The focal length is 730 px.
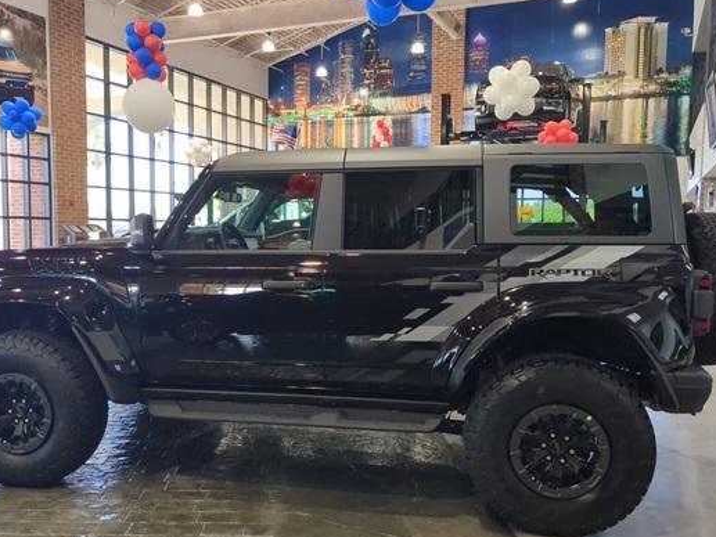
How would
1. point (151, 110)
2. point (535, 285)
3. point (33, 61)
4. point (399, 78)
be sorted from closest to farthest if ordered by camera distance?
point (535, 285)
point (151, 110)
point (33, 61)
point (399, 78)

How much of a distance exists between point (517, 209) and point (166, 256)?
167cm

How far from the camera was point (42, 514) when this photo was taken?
329 centimetres

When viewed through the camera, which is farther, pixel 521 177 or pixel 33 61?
pixel 33 61

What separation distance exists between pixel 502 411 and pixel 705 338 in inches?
42.1

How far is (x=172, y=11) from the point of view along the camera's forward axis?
17.4 m

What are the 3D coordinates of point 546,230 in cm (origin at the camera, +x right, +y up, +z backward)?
(83, 17, -326)

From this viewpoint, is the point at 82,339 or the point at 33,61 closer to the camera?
the point at 82,339

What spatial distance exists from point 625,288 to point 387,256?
1.02 m

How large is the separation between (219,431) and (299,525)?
1.60 metres

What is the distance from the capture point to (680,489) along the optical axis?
12.5 feet

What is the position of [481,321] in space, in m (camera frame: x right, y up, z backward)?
(0.53, -0.23, -3.17)

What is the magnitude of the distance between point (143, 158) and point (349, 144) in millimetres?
5872

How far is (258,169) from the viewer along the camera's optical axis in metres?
3.56

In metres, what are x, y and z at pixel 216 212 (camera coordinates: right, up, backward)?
(-0.70, 0.28, -3.61)

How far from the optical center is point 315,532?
315 cm

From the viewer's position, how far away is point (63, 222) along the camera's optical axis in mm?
14758

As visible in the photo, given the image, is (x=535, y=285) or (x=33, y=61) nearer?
(x=535, y=285)

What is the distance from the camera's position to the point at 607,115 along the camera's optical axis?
700 inches

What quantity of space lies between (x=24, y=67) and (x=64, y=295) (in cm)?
1198

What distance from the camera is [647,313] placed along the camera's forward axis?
3080 mm

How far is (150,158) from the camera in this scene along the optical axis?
18.1m

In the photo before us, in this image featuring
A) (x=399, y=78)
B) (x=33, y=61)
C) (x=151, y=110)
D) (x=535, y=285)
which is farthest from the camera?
(x=399, y=78)
